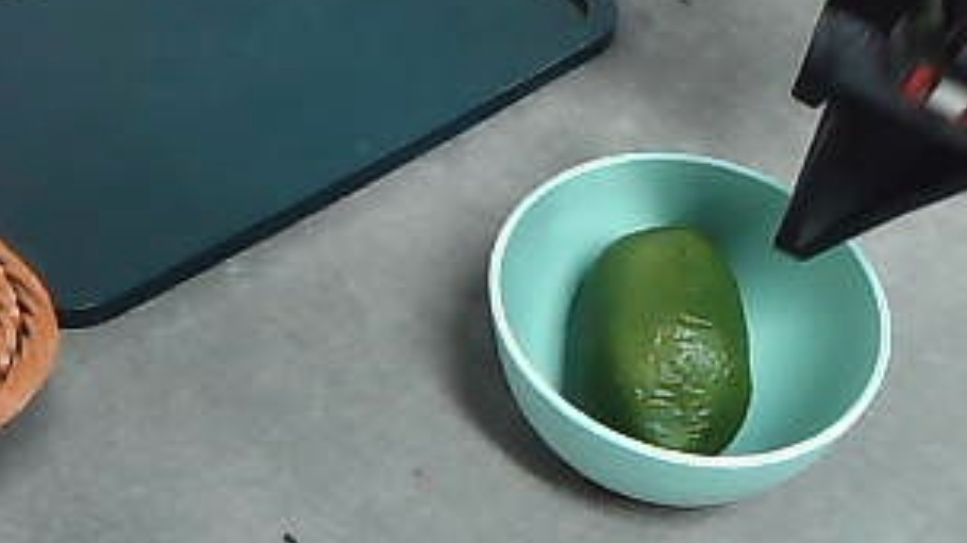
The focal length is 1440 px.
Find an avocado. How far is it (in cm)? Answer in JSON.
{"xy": [655, 336], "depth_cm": 43.3}
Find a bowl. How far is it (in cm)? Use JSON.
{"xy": [818, 311], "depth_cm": 46.3}
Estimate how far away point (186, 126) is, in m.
0.520
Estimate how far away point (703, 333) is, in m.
0.435
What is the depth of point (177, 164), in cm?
50.8
